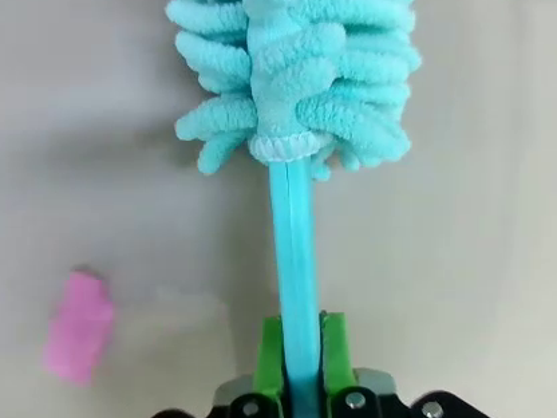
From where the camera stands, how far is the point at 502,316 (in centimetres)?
21.6

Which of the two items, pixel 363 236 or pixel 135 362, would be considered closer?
pixel 135 362

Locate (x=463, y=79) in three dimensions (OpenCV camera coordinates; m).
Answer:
(0.081, -0.056, 0.197)

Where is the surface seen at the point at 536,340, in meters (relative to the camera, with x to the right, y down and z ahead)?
(0.136, 0.070, 0.226)

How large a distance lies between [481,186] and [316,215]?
80 millimetres

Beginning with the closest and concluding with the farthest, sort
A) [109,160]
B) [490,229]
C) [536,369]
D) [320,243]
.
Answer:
[109,160]
[320,243]
[490,229]
[536,369]

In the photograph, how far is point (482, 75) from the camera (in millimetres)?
200

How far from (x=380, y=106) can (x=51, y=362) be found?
0.143 m

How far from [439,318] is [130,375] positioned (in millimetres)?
132

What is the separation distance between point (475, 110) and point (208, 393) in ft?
0.534

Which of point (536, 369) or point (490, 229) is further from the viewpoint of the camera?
point (536, 369)

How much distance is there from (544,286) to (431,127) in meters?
0.108

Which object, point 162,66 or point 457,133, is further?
point 457,133

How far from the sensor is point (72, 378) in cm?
16.2

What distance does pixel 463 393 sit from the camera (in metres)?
0.214

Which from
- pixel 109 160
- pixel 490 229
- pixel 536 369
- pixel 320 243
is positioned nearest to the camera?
pixel 109 160

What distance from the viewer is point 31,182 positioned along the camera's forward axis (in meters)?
0.152

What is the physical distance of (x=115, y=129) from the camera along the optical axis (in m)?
0.159

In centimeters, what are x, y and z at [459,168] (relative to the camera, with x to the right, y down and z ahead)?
(7.8, -1.7, 20.0)

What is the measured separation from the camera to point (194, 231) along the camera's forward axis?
170 millimetres

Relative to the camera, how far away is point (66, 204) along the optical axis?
0.156 meters

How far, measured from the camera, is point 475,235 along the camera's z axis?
0.206 meters

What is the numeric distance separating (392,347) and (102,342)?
0.118 m
